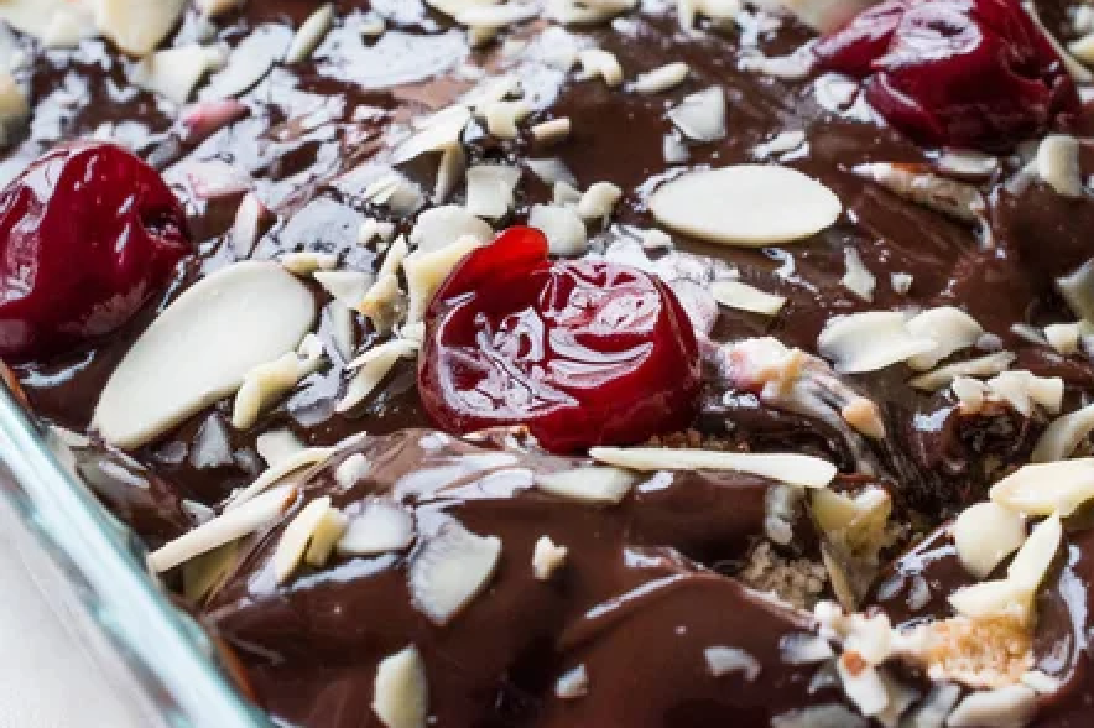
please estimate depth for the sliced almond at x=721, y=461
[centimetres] about 18.3 centimetres
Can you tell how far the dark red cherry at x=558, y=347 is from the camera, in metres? about 0.187 metres
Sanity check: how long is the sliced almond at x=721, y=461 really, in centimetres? about 1.7 centimetres
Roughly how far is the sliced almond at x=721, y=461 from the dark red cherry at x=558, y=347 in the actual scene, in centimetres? about 1.5 centimetres
